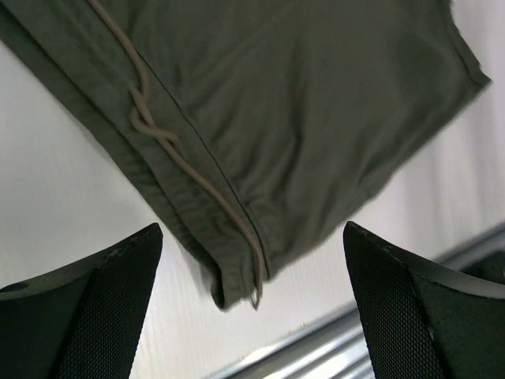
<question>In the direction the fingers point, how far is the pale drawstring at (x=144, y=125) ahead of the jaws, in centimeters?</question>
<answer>8.7 centimeters</answer>
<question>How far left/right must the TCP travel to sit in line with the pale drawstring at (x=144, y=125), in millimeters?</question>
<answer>Left 71 millimeters</answer>
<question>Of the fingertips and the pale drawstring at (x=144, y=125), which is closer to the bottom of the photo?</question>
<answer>The fingertips</answer>
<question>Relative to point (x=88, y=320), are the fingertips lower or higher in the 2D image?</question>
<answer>Higher</answer>
